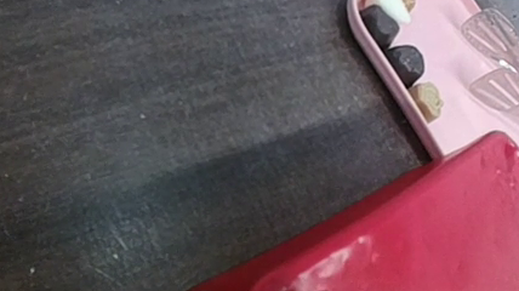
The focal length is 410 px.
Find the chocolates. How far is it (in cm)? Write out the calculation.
Position in the image: (405, 57)
Opposite edges: (398, 46), (419, 79)
Size in pixels = √((419 − 398)² + (79 − 46)²) = 39 px
Actual size ≈ 2.5 cm
Distance = focal length × actual size ÷ size in pixels = 410 × 2.5 ÷ 39 = 26.3 cm
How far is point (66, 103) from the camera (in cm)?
14.7
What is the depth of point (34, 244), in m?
0.120
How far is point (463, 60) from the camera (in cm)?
32.9
